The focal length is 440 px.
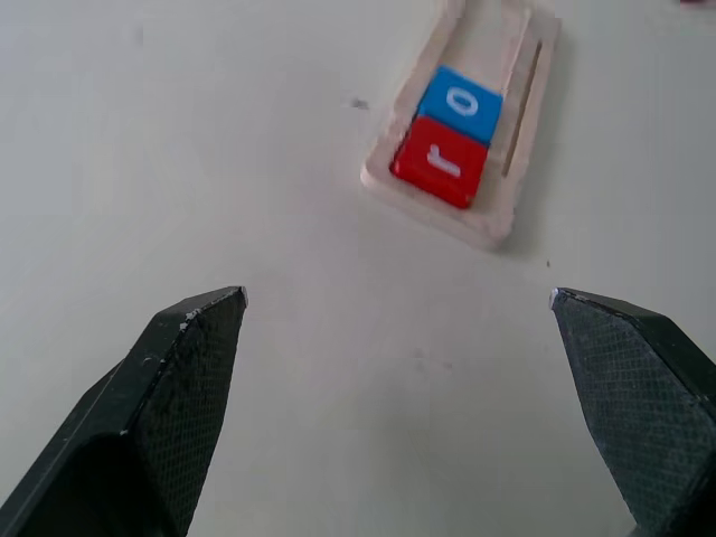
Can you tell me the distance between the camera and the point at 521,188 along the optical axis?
18.7 centimetres

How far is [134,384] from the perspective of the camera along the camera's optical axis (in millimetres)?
61

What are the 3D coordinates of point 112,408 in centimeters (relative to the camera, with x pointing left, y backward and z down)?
(3.3, -5.8, 1.8)

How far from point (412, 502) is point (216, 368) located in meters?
0.068

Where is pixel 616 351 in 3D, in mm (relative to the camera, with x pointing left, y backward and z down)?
(-45, -77, 14)

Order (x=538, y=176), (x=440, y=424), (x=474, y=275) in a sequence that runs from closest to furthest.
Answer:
(x=440, y=424), (x=474, y=275), (x=538, y=176)

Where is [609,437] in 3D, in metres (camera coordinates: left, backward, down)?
(-0.046, -0.080, 0.031)

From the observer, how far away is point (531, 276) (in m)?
0.169

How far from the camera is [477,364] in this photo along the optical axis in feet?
0.476

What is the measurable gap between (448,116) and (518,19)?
97mm

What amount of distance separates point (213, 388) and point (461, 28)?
21.2 cm

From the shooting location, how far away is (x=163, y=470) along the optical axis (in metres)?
0.062

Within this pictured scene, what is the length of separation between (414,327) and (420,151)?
0.071 metres

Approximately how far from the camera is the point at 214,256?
0.467 feet

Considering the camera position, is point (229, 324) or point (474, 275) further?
point (474, 275)

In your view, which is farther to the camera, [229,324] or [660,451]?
[229,324]

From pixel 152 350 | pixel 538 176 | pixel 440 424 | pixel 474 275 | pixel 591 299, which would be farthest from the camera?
pixel 538 176

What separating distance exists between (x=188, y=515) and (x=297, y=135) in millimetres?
139

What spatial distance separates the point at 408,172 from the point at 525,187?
5.4 cm

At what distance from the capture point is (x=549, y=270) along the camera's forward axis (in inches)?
6.77

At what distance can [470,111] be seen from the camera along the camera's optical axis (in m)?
0.191

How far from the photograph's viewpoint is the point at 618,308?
0.262ft

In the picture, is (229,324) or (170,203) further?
(170,203)
